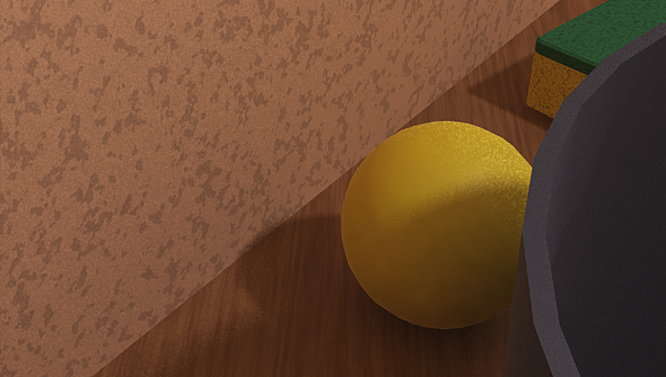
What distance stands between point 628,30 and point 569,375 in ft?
0.914

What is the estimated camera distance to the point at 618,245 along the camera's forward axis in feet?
0.648

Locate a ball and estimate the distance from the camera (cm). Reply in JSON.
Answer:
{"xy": [437, 224], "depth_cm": 23.8}

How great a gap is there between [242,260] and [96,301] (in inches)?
2.34

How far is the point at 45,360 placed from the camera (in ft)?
0.784

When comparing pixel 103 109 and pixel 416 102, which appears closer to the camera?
pixel 103 109

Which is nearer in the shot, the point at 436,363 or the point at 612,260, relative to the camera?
the point at 612,260

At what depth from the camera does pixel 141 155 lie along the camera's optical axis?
0.241 meters

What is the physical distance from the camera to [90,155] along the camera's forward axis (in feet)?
0.741

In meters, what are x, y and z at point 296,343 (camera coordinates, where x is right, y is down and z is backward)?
(-0.010, 0.043, -0.268)

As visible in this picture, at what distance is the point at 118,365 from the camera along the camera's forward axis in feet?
0.854

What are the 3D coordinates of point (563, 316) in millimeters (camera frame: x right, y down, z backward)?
(45, 25, -188)

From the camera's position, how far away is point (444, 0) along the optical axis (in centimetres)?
34.9

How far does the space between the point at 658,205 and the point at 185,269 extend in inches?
5.28

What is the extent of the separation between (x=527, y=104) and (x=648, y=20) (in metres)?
0.055

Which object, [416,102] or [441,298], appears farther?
[416,102]

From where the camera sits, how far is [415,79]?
0.354 m

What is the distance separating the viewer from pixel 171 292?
0.274 metres
